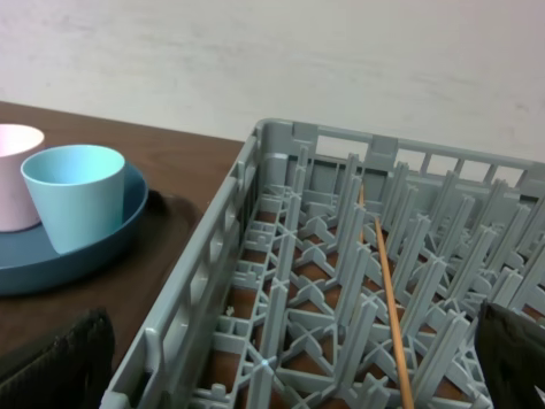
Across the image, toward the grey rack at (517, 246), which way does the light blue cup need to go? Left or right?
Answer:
right
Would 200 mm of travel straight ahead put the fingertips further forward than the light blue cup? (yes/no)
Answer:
no
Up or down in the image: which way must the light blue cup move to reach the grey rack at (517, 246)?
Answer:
down
